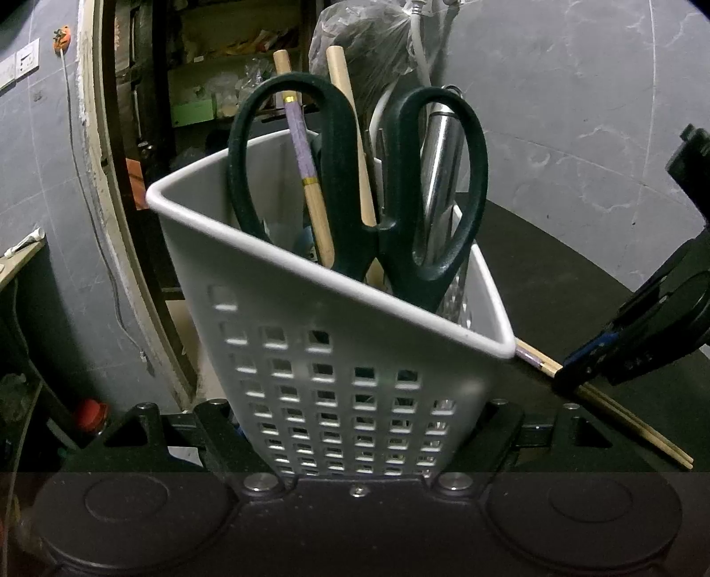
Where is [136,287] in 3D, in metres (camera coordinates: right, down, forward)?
(-0.630, -0.054, 0.778)

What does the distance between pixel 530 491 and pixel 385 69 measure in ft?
2.396

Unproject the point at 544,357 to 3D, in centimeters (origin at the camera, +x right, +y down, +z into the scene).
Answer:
(15.0, 4.1, 24.2)

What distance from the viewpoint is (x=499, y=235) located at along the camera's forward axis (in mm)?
470

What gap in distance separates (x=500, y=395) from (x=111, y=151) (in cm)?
95.1

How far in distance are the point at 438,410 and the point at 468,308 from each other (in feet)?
0.128

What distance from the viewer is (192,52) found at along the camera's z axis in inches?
50.68

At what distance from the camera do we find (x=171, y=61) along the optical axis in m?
1.265

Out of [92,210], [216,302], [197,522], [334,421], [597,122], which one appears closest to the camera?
[197,522]

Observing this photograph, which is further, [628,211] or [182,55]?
[182,55]

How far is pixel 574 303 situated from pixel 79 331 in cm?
118.3

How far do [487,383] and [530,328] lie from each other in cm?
25.6

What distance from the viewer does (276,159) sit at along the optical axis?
11.7cm

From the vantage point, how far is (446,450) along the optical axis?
0.292 feet

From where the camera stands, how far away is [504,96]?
0.485 m

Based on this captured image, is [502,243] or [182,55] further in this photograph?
[182,55]

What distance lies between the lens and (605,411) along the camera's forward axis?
20.0 cm

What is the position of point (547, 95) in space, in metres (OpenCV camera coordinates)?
(0.300, -0.341, 0.393)

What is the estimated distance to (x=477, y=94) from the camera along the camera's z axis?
55.1cm

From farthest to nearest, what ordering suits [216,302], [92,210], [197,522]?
[92,210] > [216,302] > [197,522]

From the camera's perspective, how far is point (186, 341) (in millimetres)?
1349

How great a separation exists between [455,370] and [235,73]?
6.915ft

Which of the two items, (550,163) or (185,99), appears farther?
(185,99)
